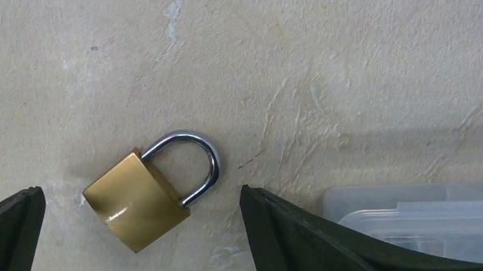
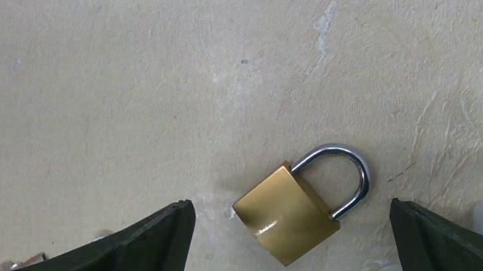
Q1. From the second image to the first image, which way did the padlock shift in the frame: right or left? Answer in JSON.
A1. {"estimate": "left"}

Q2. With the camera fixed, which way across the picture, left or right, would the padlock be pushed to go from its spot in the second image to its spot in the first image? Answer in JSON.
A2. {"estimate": "left"}

